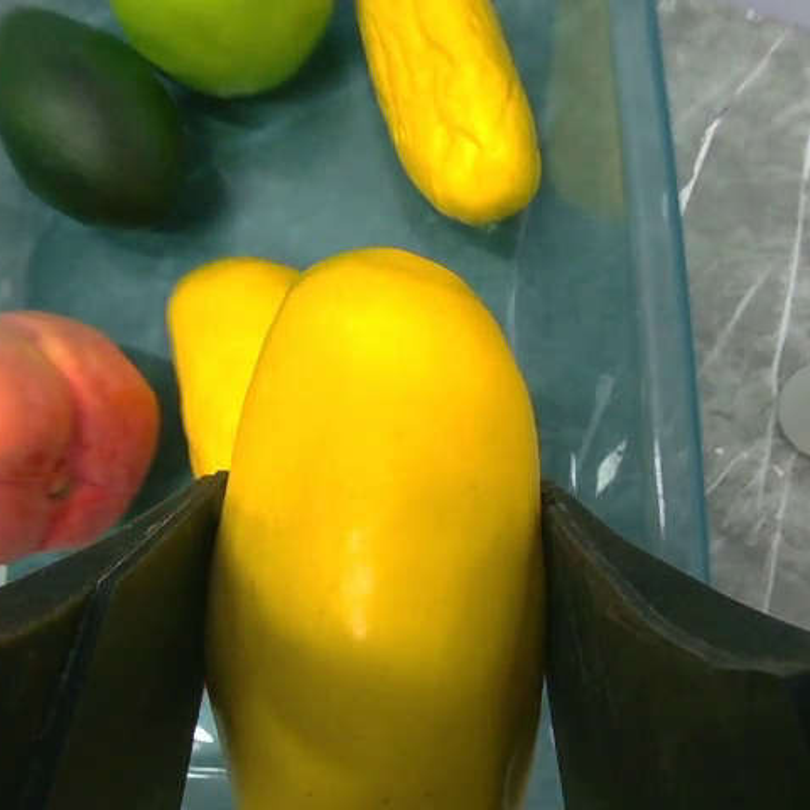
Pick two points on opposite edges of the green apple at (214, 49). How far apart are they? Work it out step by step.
Real size ≈ 6.1 cm
Endpoints: (135, 49), (314, 49)
Apparent size = 314 − 135 = 179 px
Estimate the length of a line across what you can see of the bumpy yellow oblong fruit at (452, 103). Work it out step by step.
Real size ≈ 4.5 cm
Endpoints: (387, 125), (519, 81)
Apparent size = √((519 − 387)² + (125 − 81)²) = 139 px
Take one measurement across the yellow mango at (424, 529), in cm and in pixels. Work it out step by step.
Real size ≈ 5.3 cm
Endpoints: (220, 529), (539, 529)
Apparent size = 539 − 220 = 319 px
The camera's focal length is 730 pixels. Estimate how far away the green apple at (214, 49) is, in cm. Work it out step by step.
Depth = focal length × real size / apparent size = 730 × 6.1 / 179 = 24.9 cm
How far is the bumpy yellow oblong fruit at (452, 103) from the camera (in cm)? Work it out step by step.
Depth = focal length × real size / apparent size = 730 × 4.5 / 139 = 23.6 cm
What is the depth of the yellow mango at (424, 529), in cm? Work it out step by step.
Depth = focal length × real size / apparent size = 730 × 5.3 / 319 = 12.1 cm
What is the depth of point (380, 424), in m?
0.113
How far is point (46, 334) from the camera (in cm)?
20.9
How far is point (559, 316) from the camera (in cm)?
26.6
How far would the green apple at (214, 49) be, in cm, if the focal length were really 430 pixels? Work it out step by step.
Depth = focal length × real size / apparent size = 430 × 6.1 / 179 = 14.7 cm
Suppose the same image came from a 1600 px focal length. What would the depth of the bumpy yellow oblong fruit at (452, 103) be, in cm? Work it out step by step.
Depth = focal length × real size / apparent size = 1600 × 4.5 / 139 = 51.8 cm
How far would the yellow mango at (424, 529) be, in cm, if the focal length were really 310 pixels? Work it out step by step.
Depth = focal length × real size / apparent size = 310 × 5.3 / 319 = 5.2 cm
